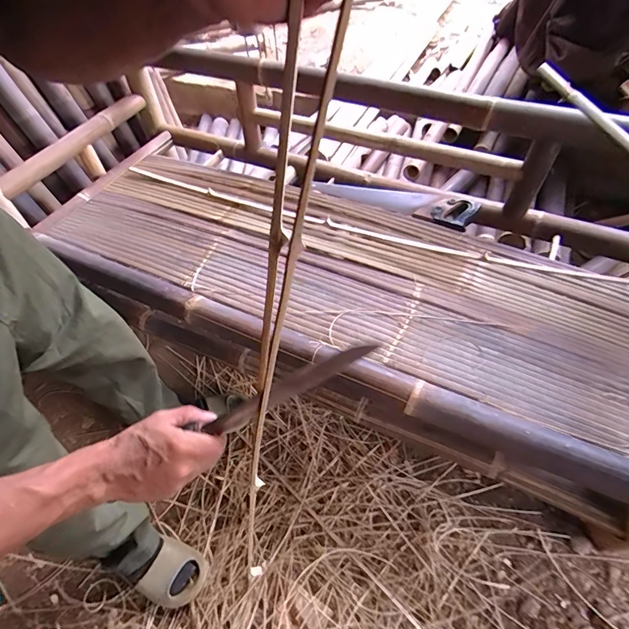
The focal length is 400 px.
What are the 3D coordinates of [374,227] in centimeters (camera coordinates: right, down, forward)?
(15.7, -22.9, 104.5)

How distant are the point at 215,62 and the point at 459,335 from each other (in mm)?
986

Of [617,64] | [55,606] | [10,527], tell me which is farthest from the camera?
[617,64]

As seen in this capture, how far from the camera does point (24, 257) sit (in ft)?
1.84

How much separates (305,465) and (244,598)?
29.6cm

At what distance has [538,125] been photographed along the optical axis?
2.926ft

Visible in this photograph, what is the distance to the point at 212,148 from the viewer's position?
1398 millimetres

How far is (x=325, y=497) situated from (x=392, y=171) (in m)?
1.18

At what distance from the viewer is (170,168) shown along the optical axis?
50.41 inches

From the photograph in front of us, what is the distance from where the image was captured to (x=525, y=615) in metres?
0.81

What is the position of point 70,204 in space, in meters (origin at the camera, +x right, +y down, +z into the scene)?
(-0.730, -0.328, 1.188)

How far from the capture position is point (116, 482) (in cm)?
38.6

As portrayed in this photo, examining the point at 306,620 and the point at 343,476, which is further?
the point at 343,476

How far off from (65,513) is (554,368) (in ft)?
2.73

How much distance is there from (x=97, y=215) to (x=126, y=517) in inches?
34.02

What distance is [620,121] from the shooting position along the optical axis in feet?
2.55

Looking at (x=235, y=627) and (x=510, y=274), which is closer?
(x=235, y=627)

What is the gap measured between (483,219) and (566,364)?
19.08 inches

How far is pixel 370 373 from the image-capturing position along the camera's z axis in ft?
2.57

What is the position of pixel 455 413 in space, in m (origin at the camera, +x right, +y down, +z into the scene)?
(0.258, 0.182, 0.734)

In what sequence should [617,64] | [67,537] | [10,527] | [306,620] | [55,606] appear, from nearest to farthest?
[10,527], [67,537], [306,620], [55,606], [617,64]

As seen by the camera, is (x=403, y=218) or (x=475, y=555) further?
(x=403, y=218)

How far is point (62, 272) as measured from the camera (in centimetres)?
64.1
